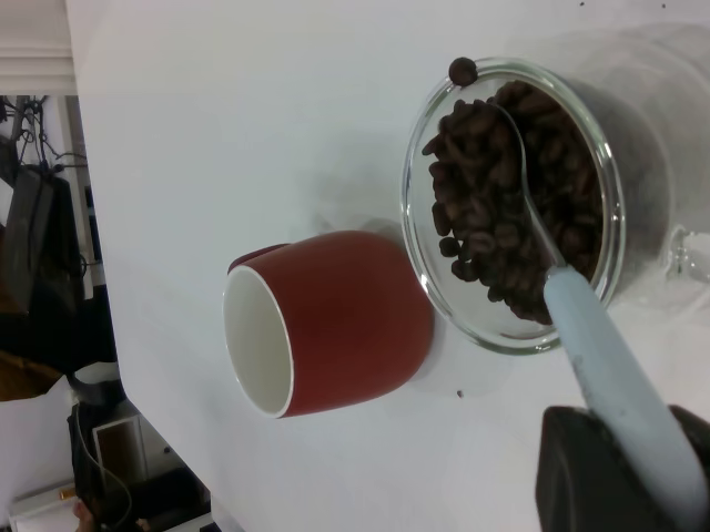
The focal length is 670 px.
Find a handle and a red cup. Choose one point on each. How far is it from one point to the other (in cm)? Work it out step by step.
Handle: at (619, 394), depth ≈ 11.3 cm
Red cup: at (328, 320), depth ≈ 31.5 cm
Offset across the image ≈ 5.4 cm
Depth offset = 31.5 - 11.3 = 20.2 cm
Distance = sqrt(offset across the image^2 + depth offset^2) = sqrt(5.4^2 + 20.2^2) = 20.9 cm
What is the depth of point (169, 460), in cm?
321.4
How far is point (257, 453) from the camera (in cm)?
59.5
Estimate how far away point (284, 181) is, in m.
0.46
